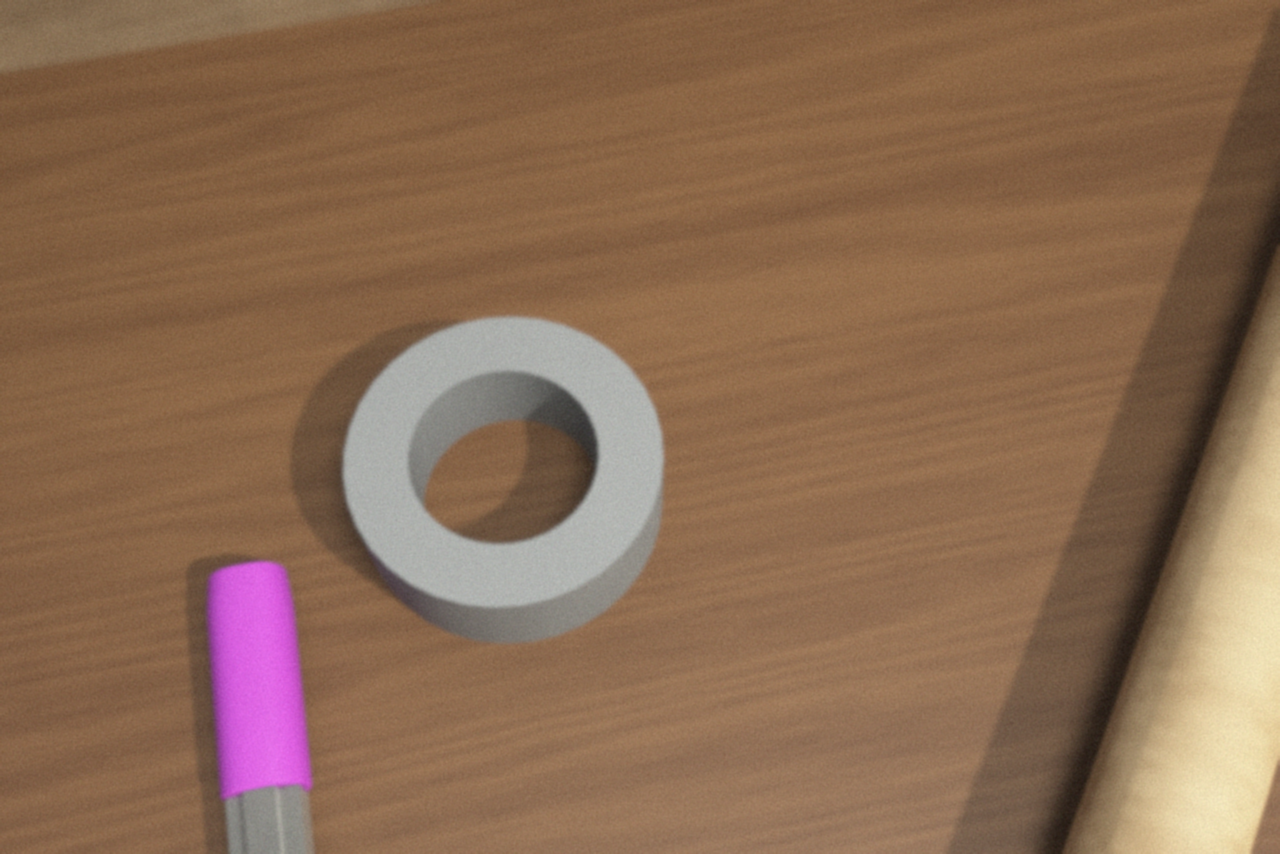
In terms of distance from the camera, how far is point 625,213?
0.286 meters

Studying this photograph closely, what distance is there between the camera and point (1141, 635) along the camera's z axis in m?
0.233

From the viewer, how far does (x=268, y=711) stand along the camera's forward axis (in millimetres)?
230

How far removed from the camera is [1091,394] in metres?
0.268

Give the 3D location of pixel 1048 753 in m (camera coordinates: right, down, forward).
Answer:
(0.067, 0.054, 0.238)

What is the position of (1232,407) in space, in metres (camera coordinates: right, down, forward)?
(0.101, -0.003, 0.247)

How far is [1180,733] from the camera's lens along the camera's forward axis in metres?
0.215

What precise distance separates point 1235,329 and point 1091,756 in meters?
0.089

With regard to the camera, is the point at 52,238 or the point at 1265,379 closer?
the point at 1265,379

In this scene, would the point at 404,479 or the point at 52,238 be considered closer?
the point at 404,479

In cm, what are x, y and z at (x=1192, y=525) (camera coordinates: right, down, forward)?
(9.0, 1.6, 23.7)

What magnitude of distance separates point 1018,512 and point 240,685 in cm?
13.6

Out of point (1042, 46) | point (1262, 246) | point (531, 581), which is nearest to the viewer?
point (531, 581)

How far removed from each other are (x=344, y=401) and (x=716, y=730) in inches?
3.60

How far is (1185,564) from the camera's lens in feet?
0.762

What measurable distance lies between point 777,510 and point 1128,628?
0.063m

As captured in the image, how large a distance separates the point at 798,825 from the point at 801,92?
0.488ft

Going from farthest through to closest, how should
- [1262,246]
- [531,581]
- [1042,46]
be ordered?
[1042,46] → [1262,246] → [531,581]

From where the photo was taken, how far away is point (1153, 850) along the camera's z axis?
0.679ft

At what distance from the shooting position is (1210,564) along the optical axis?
0.228 m

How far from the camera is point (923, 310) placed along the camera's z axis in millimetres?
276

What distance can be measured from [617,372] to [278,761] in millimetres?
84
